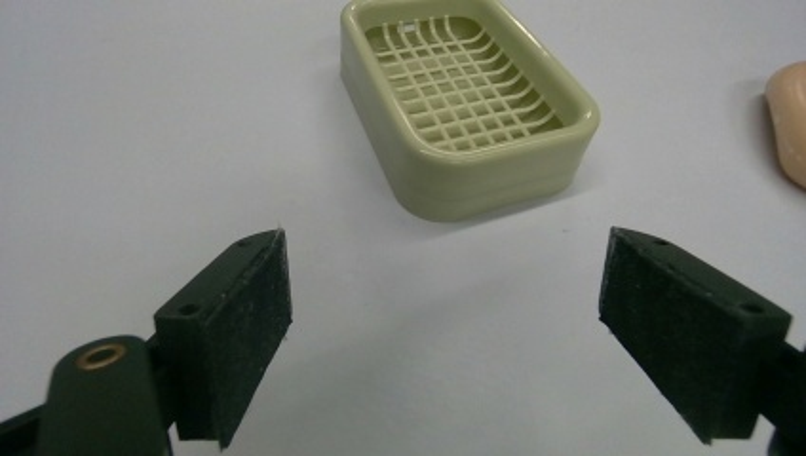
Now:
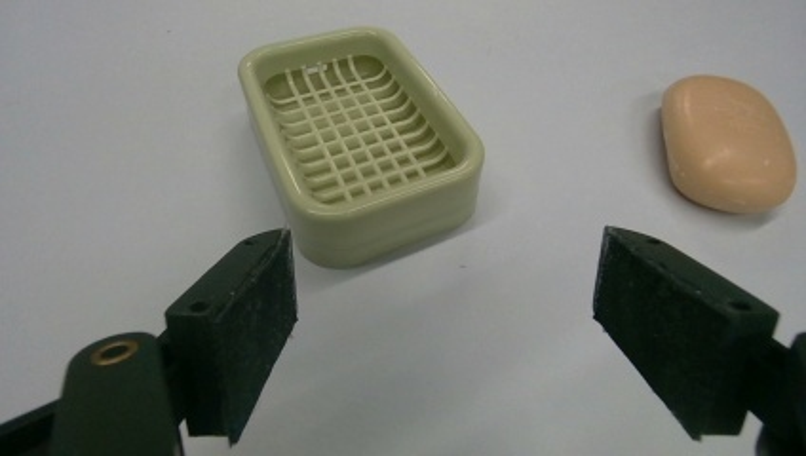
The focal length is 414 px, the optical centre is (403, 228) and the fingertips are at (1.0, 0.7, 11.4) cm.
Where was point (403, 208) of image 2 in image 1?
[511, 162]
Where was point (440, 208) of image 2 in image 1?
[545, 169]
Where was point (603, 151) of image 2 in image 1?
[703, 132]
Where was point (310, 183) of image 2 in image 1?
[415, 132]
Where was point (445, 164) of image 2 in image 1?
[551, 126]
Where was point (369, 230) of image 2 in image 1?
[475, 183]
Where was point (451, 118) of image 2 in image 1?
[561, 79]
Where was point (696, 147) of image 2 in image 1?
out of view
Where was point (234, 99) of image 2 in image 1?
[328, 52]
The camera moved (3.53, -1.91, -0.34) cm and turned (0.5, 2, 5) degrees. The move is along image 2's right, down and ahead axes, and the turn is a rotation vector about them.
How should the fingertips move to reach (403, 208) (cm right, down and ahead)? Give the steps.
In image 1: (511, 162)
Lens distortion: small
Without the rotation = (511, 162) rotated by (-0.5, -2, -5) degrees = (490, 158)
Parallax in x = 490 - 403 = 87 px
Pixels from centre = 490 - 403 = 87 px
Depth = (focal length * move right - pixels from centre * move ahead) / parallax = (414 * 3.53 - 87 * (-0.34)) / 87 = (1461.42 - (-29.58)) / 87 = 1491 / 87 = 17.1 cm
Right of the camera = (x - centre x) * depth / focal length = (403 - 403) * 17.1 / 414 = 0.0 cm
Down from the camera = (y - centre y) * depth / focal length = (208 - 228) * 17.1 / 414 = -0.8 cm
Offset = (right, down, depth) - fingertips = (0.0, -0.8, 17.1) - (1.0, 0.7, 11.4) = (-1.0, -1.5, 5.7) cm
Is that point where the fingertips would close? no
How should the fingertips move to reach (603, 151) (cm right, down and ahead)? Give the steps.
In image 1: (703, 132)
Lens distortion: small
Without the rotation = (703, 132) rotated by (-0.5, -2, -5) degrees = (672, 114)
Parallax in x = 672 - 603 = 69 px
Pixels from centre = 672 - 403 = 269 px
Depth = (focal length * move right - pixels from centre * move ahead) / parallax = (414 * 3.53 - 269 * (-0.34)) / 69 = (1461.42 - (-91.46)) / 69 = 1552.88 / 69 = 22.5 cm
Right of the camera = (x - centre x) * depth / focal length = (603 - 403) * 22.5 / 414 = 10.9 cm
Down from the camera = (y - centre y) * depth / focal length = (151 - 228) * 22.5 / 414 = -4.2 cm
Offset = (right, down, depth) - fingertips = (10.9, -4.2, 22.5) - (1.0, 0.7, 11.4) = (9.9, -4.9, 11.1) cm
Is that point where the fingertips would close? no
